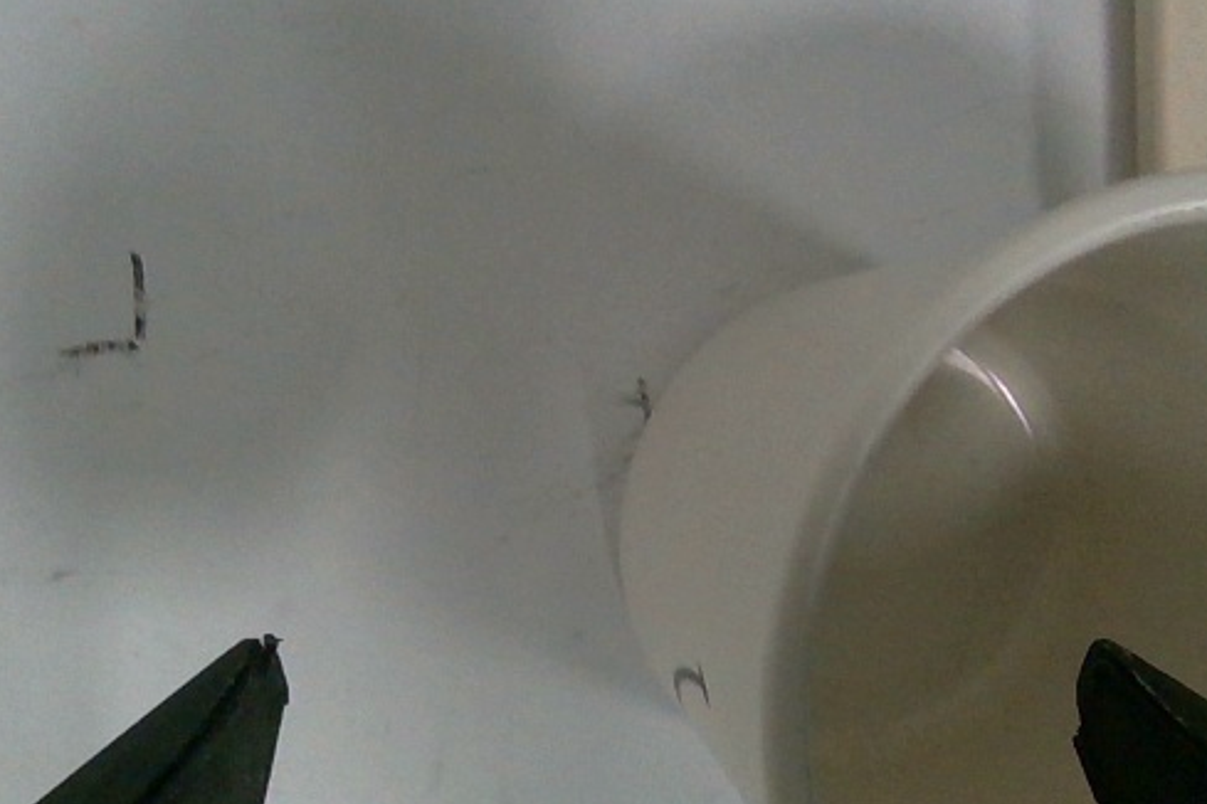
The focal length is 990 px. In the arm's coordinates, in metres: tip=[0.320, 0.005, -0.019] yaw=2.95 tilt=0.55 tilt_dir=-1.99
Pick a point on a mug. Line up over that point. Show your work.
Mug: at (968, 607)
Spot straight below the gripper: (562, 549)
Offset right in the image ≈ 0.073 m
Offset up in the image ≈ -0.010 m
Image right, in the arm's axes = (cos(yaw), sin(yaw)) = (cos(2.95), sin(2.95)) = (-0.982, 0.190)
Image up, in the arm's axes = (-sin(yaw), cos(yaw)) = (-0.190, -0.982)
Move = offset right * image right + offset up * image up = 0.073 * (-0.982, 0.190) + (-0.010) * (-0.190, -0.982) = (-0.070, 0.024) m
Goal = tip + move = (0.320, 0.005) + (-0.070, 0.024) = (0.250, 0.029) m
Distance to move = sqrt((-0.070)^2 + 0.024^2) = 0.074 m
Lined up before the move (within 0.02 m)? 0.074 >= 0.02, so no
